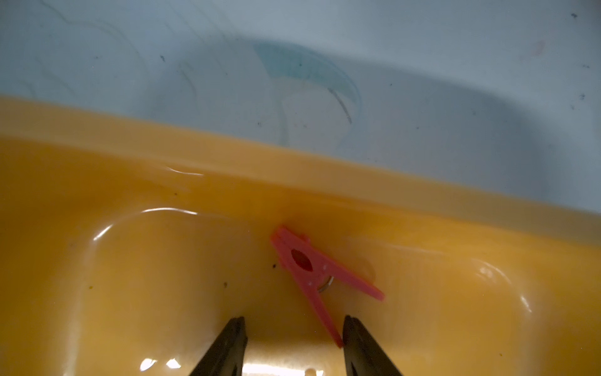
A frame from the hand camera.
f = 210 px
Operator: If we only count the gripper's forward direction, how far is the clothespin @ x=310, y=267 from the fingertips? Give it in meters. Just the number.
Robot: 0.011
